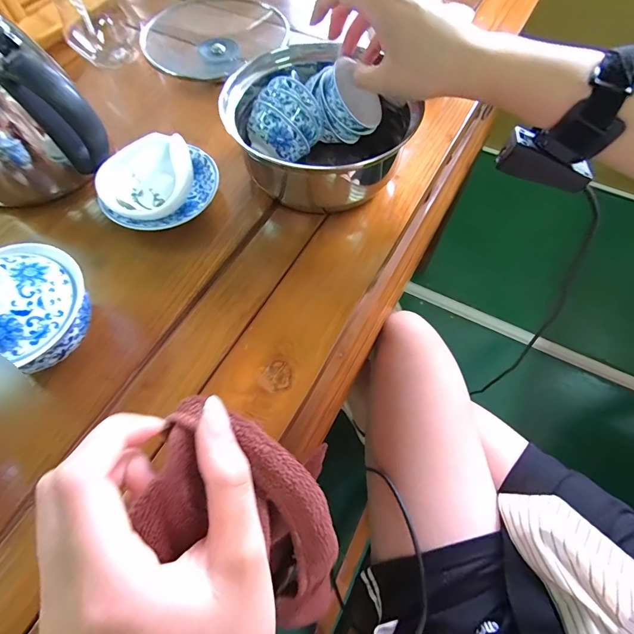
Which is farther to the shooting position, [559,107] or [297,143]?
[297,143]

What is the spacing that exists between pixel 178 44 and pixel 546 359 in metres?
1.270

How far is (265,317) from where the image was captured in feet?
0.925

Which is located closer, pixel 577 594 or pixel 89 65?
pixel 577 594

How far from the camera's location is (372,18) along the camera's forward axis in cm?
26.4

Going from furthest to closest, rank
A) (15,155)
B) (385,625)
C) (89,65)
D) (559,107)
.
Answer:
(89,65) > (385,625) > (15,155) > (559,107)

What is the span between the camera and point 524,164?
12.02 inches

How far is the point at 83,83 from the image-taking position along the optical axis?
1.471 ft

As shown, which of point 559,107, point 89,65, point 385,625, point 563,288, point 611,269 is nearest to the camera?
point 559,107

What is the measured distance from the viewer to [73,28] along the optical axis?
16.18 inches

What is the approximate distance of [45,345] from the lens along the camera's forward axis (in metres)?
0.229

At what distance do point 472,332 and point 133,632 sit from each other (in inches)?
49.54

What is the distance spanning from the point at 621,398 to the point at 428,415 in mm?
1076

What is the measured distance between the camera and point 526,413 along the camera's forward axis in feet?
3.887

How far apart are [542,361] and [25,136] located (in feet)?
4.439

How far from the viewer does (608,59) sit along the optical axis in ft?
0.751

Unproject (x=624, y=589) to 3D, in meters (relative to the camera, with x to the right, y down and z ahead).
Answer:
(0.247, 0.219, 0.292)

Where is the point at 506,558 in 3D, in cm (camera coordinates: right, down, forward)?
(18.3, 23.4, 35.2)

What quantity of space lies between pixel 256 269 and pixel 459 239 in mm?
1048

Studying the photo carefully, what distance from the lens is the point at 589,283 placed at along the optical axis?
46.08 inches

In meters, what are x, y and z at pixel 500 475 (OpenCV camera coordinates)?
(0.209, 0.181, 0.415)

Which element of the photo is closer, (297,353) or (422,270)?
(297,353)

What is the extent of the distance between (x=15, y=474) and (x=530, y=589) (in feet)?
1.419
